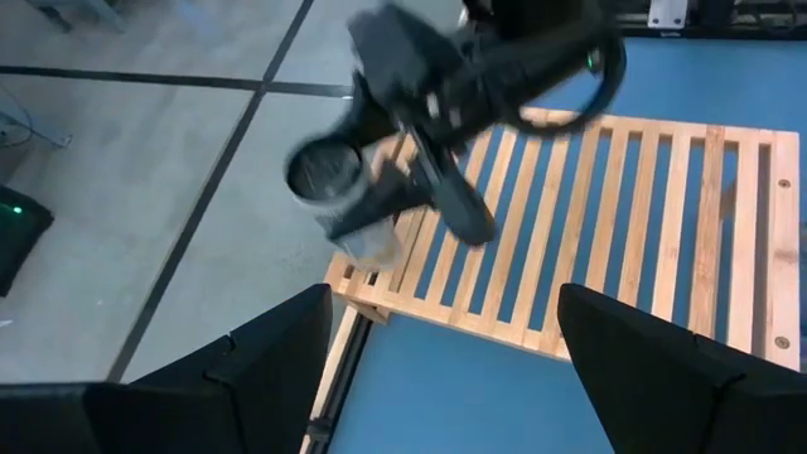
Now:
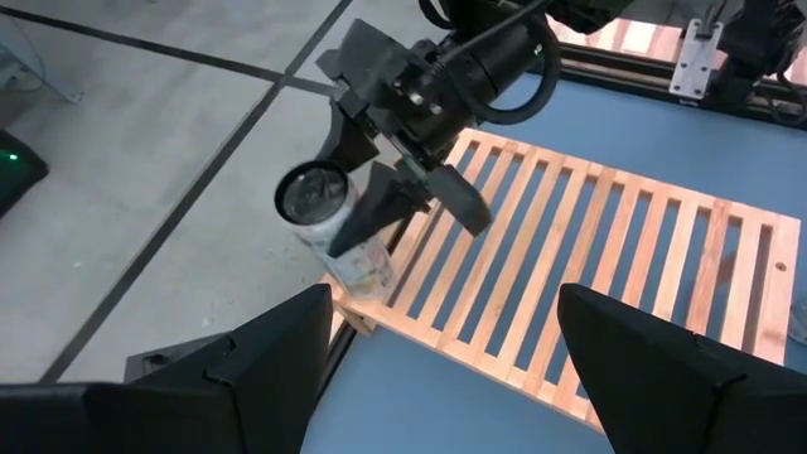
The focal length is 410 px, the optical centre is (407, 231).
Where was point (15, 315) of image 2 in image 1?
[50, 361]
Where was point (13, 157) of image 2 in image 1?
[17, 209]
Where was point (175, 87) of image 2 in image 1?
[160, 113]
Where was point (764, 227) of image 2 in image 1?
[762, 146]
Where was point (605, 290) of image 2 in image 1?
[608, 240]
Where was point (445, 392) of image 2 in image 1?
[468, 366]
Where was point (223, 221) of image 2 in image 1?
[230, 236]
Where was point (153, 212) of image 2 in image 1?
[160, 240]
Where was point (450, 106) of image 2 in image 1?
moved
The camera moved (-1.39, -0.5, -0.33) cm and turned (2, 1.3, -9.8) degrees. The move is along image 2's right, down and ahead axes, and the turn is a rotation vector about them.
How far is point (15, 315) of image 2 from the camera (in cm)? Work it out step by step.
Match in image 1: (50, 361)
Lens distortion: small
Corrected for the turn = (50, 361) rotated by (-2, -1.3, 9.8) degrees = (11, 314)
Parallax in x = 11 - 15 = -4 px, too small to triangulate
Estimated depth ~ 152.6 cm
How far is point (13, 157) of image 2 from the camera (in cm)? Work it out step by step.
Match in image 1: (17, 209)
Lens distortion: small
Corrected for the turn = (17, 209) rotated by (-2, -1.3, 9.8) degrees = (9, 155)
Parallax in x = 9 - 13 = -4 px, too small to triangulate
Estimated depth ~ 176.3 cm
